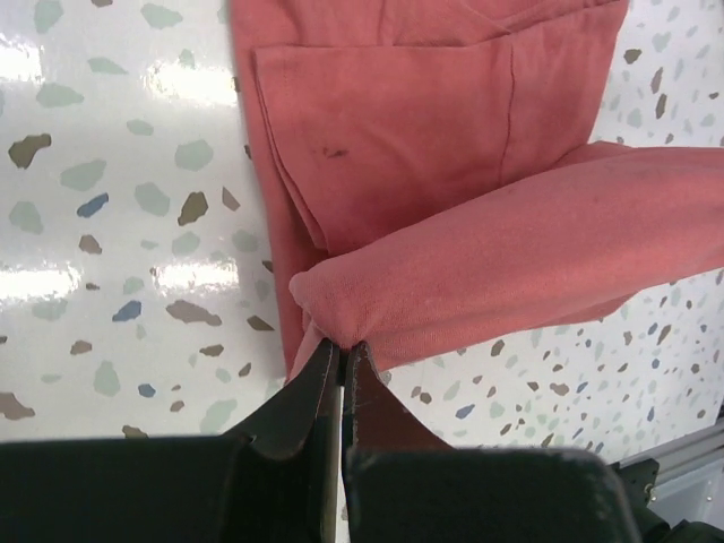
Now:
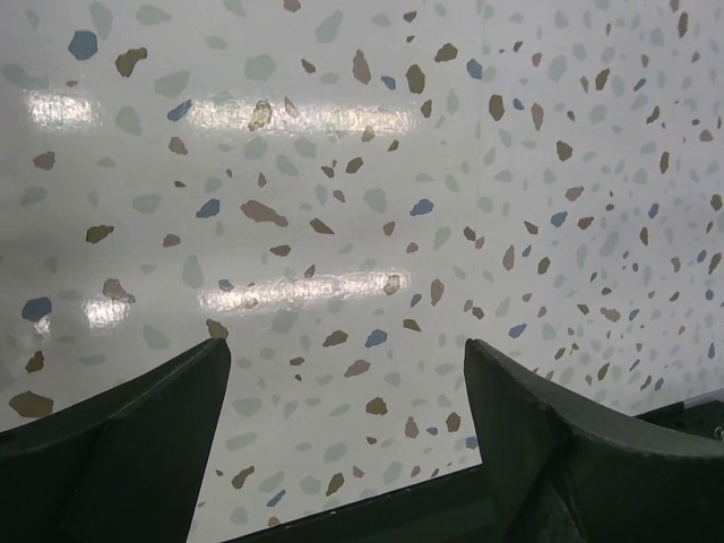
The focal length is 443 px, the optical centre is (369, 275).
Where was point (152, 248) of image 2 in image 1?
[56, 358]
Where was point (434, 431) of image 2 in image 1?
hidden
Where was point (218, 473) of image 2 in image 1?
out of view
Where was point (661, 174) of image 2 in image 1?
hidden
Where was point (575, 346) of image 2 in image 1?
[521, 421]
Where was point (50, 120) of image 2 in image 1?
out of view
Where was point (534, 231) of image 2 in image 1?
hidden
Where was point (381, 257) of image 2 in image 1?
hidden
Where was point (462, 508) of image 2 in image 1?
out of view
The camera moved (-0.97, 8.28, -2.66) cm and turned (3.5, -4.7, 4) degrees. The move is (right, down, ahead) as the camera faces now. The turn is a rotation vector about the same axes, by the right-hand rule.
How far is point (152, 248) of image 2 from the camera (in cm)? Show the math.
In image 1: (56, 358)
Lens distortion: small
Without the rotation = (56, 358) rotated by (-3.5, 4.7, -4) degrees = (111, 401)
Disparity in y = 401 − 248 = 153 px
Pixels from centre = 401 − 275 = 126 px
Depth = (focal length × move down − pixels from centre × move ahead) ÷ disparity = (443 × 8.28 − 126 × (-2.66)) ÷ 153 = (3668.04 − (-335.16)) ÷ 153 = 4003.2 ÷ 153 = 26.2 cm
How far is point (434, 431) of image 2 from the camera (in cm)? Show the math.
In image 1: hidden, so can't triangulate
Depth ≈ 37.2 cm
